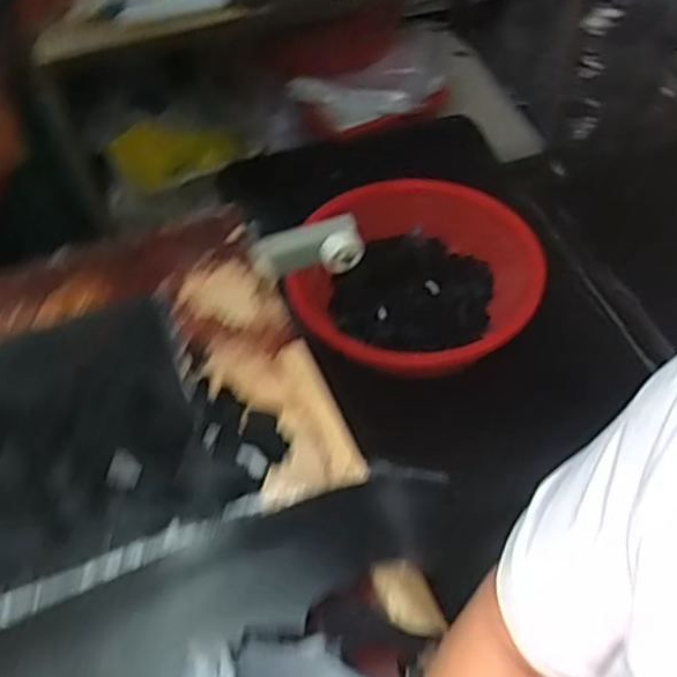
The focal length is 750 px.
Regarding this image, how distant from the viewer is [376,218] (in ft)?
4.270

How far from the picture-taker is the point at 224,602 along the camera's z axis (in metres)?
0.532

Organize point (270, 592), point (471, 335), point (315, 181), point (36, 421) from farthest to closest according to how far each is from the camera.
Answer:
point (315, 181) → point (471, 335) → point (36, 421) → point (270, 592)

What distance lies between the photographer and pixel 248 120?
179.7cm

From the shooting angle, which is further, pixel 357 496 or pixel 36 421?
pixel 36 421

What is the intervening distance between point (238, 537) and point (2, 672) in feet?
0.583

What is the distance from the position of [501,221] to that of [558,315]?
0.209 m

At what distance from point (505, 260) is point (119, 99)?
892 mm

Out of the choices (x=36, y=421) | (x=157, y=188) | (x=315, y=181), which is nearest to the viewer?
(x=36, y=421)

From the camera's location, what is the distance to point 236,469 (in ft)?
2.045

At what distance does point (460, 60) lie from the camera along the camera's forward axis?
2.012 metres

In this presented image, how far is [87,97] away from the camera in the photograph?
5.088 ft

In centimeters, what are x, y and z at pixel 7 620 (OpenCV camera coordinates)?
(-23.1, 19.7, 52.7)

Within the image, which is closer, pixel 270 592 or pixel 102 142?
pixel 270 592

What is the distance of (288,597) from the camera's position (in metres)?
0.532

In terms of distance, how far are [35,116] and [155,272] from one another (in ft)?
2.996

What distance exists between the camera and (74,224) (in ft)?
5.634

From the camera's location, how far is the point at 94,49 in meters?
1.441

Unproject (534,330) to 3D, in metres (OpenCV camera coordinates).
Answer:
(0.346, -0.013, 1.326)

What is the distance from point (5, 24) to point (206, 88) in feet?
1.485

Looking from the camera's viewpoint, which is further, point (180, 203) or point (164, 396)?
point (180, 203)

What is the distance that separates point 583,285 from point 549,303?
70 mm

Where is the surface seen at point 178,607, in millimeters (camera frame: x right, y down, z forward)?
(-113, 189, 530)
